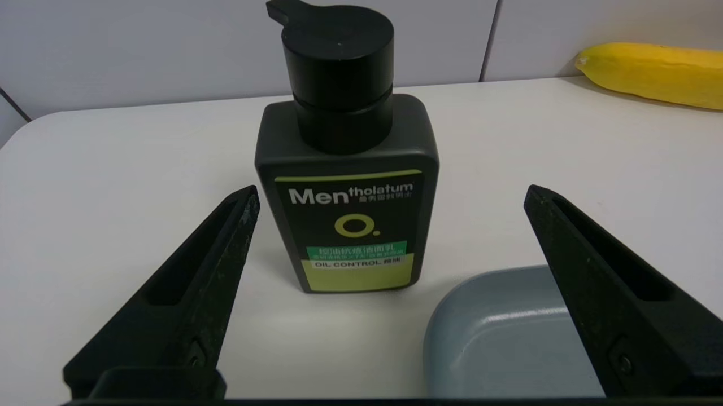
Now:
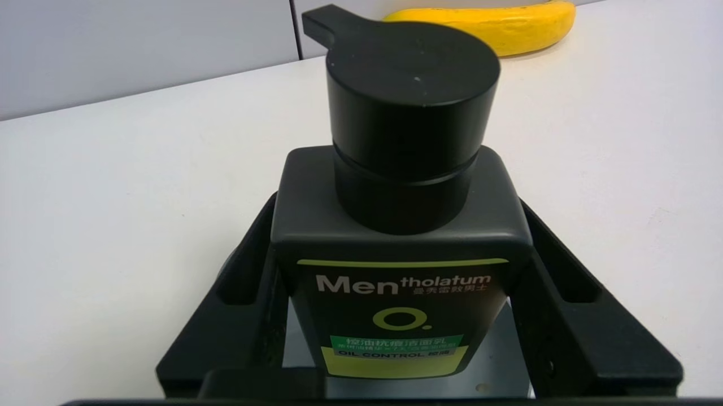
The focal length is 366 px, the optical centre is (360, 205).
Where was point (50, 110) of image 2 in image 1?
[234, 94]
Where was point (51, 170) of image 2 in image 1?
[235, 155]
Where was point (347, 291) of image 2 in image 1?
on the gripper
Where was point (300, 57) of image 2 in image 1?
[480, 80]
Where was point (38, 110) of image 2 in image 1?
[224, 93]
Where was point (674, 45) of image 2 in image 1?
out of view
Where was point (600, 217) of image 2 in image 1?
out of view
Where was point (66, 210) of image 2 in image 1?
hidden
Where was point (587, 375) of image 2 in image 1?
on the gripper
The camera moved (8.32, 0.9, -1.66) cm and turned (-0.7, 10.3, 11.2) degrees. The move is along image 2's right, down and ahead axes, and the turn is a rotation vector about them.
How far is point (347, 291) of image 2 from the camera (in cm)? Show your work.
Match in image 1: it moves with the camera, so can't triangulate
Depth ≈ 9.6 cm
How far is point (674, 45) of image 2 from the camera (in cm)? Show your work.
Match in image 1: out of view, so can't triangulate
Depth ≈ 35.9 cm
